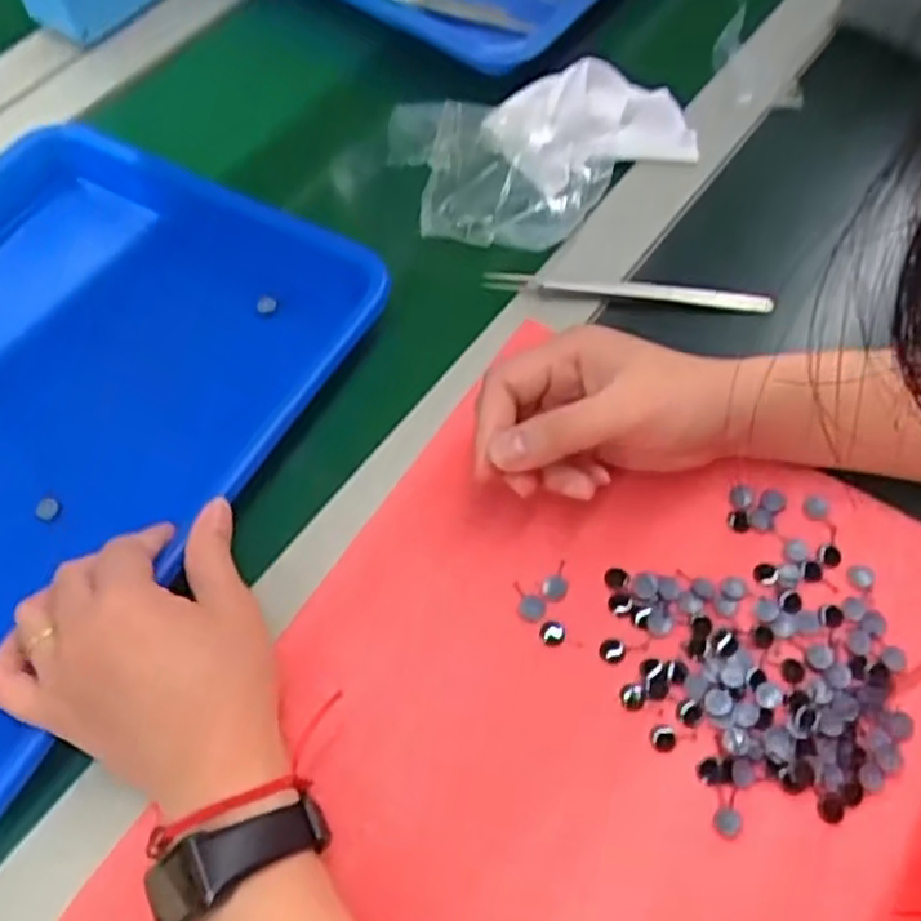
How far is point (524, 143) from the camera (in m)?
0.505
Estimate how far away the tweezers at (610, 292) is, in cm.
46.4
